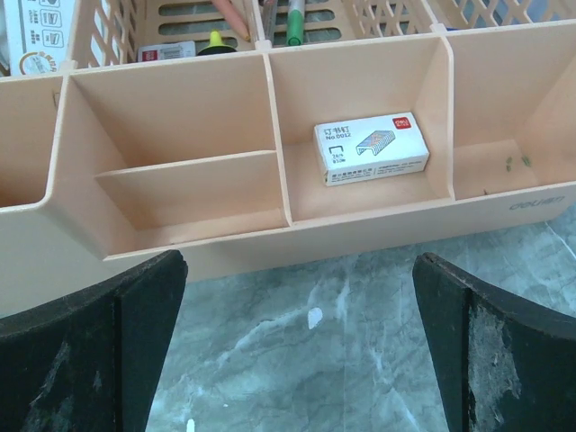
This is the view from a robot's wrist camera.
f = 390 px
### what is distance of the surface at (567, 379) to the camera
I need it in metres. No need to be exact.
0.06 m

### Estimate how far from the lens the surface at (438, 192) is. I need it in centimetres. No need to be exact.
20 cm

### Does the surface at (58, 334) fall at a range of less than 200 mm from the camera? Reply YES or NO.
YES

